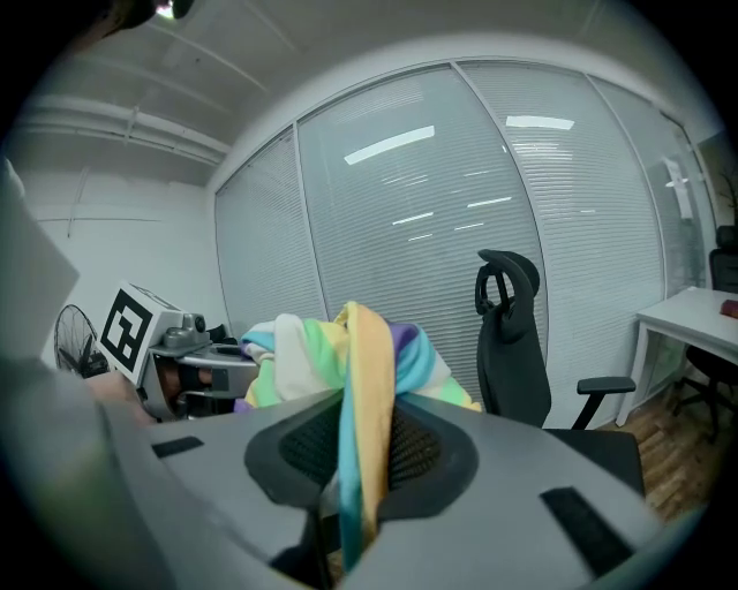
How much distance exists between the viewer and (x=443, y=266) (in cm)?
69.6

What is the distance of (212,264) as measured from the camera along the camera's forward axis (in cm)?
122.2

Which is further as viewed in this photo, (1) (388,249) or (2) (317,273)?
(2) (317,273)

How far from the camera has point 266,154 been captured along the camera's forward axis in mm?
973

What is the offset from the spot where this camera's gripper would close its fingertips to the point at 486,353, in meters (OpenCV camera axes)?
(0.177, 0.031, 0.113)

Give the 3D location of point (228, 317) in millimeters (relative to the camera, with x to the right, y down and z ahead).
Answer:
(-1212, 189, 1260)

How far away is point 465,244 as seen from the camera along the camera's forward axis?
25.83 inches

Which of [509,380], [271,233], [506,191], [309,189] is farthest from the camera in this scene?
[271,233]

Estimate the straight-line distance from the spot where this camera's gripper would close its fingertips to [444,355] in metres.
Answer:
0.739

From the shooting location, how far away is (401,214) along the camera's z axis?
0.731m

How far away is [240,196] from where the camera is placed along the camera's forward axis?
1094 millimetres

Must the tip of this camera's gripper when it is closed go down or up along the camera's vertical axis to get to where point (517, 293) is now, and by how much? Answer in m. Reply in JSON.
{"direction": "up", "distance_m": 0.057}

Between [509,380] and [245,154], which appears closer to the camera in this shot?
[509,380]

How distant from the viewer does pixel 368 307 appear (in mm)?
828

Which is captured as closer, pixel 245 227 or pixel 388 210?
pixel 388 210

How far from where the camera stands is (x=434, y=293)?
72.0 centimetres

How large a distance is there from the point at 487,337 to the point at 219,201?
2.084m

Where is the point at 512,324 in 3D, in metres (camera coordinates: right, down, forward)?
(0.227, 0.046, 0.230)

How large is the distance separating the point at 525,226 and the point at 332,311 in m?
0.983

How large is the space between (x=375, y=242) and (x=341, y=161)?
0.504 meters

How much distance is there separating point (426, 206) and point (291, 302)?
2.897ft

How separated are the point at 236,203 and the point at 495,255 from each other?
168.9 cm

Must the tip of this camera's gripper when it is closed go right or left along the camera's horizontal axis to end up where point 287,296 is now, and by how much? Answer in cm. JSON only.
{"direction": "left", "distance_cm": 48.4}

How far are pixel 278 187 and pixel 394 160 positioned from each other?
754 millimetres

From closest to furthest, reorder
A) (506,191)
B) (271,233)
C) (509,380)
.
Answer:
(509,380) → (506,191) → (271,233)

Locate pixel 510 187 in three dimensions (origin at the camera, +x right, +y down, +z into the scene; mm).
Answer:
(602, -464, 552)

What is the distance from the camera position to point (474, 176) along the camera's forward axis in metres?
0.601
